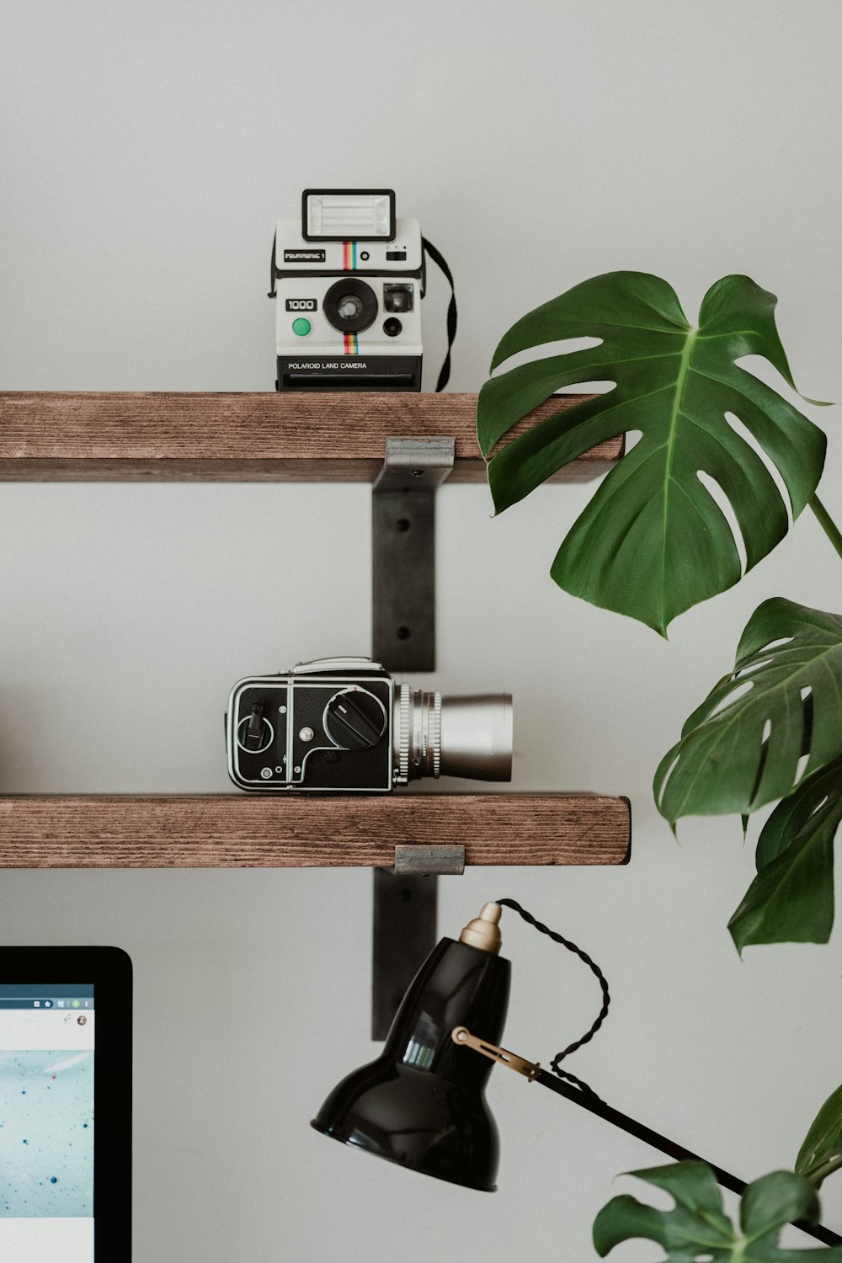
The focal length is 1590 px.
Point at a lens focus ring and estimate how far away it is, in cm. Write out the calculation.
Pixel: (403, 734)
Endpoints: (403, 785), (404, 684)
Size in pixels = √((404 - 403)² + (785 - 684)²) = 101 px
Physical size ≈ 6.4 cm
Depth = focal length · physical size / size in pixels = 1590 · 6.4 / 101 = 100.8 cm
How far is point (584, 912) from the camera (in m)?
1.15
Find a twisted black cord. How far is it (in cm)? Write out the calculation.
Pixel: (597, 975)
Endpoints: (511, 899), (597, 1099)
Size in pixels = √((597 - 511)² + (1099 - 899)²) = 218 px
Physical size ≈ 13.2 cm
Depth = focal length · physical size / size in pixels = 1590 · 13.2 / 218 = 96.3 cm
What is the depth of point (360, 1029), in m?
1.14
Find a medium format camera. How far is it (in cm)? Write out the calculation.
Pixel: (359, 732)
Endpoints: (227, 727), (510, 737)
Size in pixels = √((510 - 227)² + (737 - 727)²) = 283 px
Physical size ≈ 18.1 cm
Depth = focal length · physical size / size in pixels = 1590 · 18.1 / 283 = 101.7 cm
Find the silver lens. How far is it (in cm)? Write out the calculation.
Pixel: (452, 735)
Endpoints: (393, 732), (510, 740)
Size in pixels = √((510 - 393)² + (740 - 732)²) = 117 px
Physical size ≈ 7.5 cm
Depth = focal length · physical size / size in pixels = 1590 · 7.5 / 117 = 101.9 cm
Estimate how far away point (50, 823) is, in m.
0.97
